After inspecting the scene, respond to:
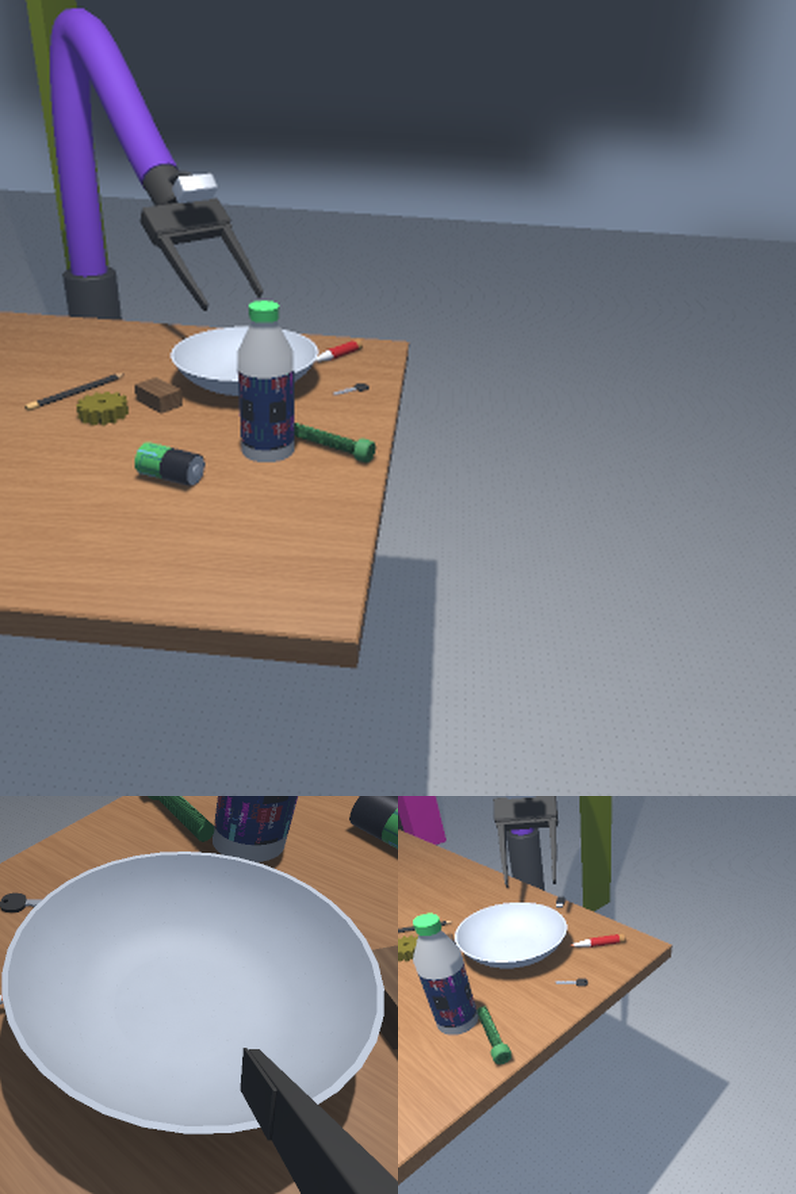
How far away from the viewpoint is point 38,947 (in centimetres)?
24.5

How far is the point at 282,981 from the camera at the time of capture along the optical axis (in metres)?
0.27

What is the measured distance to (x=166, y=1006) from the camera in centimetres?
26.1

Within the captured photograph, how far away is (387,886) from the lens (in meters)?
0.35

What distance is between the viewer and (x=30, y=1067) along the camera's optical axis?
0.757 ft

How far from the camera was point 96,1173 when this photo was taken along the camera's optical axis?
0.660 feet

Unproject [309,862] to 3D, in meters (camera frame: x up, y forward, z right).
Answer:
(0.102, 0.368, 0.082)

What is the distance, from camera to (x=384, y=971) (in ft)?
0.88

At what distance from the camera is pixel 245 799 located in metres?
0.33

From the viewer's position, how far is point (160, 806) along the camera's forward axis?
412 millimetres
